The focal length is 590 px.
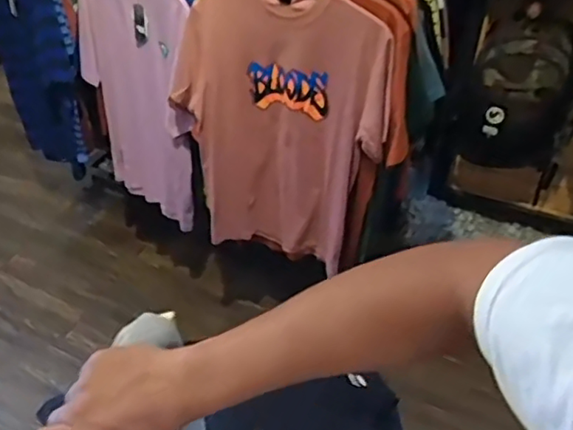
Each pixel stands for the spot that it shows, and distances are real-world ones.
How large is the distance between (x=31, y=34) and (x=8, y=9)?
11.1cm

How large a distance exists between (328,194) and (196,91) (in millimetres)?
406

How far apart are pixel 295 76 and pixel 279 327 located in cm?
95.6

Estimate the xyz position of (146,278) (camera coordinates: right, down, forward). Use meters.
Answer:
(-0.506, 0.228, 2.083)

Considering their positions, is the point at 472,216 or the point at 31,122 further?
the point at 472,216

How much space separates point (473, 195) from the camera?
224.9cm

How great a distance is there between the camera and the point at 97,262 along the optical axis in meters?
2.140

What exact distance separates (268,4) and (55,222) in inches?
57.49

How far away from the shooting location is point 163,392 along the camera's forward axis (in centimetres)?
45.2

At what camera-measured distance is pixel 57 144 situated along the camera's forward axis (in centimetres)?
203.9

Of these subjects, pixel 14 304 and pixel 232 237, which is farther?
pixel 14 304

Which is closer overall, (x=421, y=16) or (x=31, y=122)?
(x=421, y=16)

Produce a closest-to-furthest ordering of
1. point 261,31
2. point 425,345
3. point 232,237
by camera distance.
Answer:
point 425,345 < point 261,31 < point 232,237

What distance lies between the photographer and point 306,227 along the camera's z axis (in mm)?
1573

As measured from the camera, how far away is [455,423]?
1.739m

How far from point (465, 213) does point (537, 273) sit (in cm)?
193.9

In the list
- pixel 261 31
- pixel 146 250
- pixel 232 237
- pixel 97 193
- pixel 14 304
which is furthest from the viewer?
pixel 97 193

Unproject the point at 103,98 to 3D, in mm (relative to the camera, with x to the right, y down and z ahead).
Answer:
(-576, -364, 1820)

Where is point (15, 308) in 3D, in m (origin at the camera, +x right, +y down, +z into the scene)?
(-0.956, 0.328, 1.970)

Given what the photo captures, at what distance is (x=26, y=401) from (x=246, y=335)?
155.2 centimetres

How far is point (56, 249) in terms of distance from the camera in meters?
2.195

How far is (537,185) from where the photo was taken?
2098 mm

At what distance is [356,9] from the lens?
1.199 m
